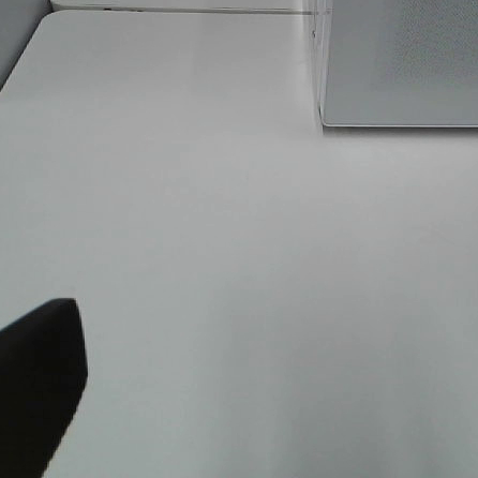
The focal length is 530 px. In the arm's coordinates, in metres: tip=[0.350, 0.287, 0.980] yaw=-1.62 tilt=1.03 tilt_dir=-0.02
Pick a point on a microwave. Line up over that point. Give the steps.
Microwave: pixel (424, 44)
Spot straight below the gripper: below the picture
Gap right in the picture ≈ 0.103 m
Gap up in the picture ≈ 0.325 m
Picture right, in the arm's axes = (cos(yaw), sin(yaw)) = (cos(-1.62), sin(-1.62)) = (-0.049, -0.999)
Picture up, in the arm's axes = (-sin(yaw), cos(yaw)) = (0.999, -0.049)
Move = gap right × picture right + gap up × picture up = 0.103 × (-0.049, -0.999) + 0.325 × (0.999, -0.049) = (0.320, -0.119) m
New position = tip + move = (0.350, 0.287) + (0.320, -0.119) = (0.670, 0.168) m
Distance to move = √(0.320² + (-0.119)²) = 0.341 m
Lined up before the move (within 0.02 m)? 0.341 ≥ 0.02, so no
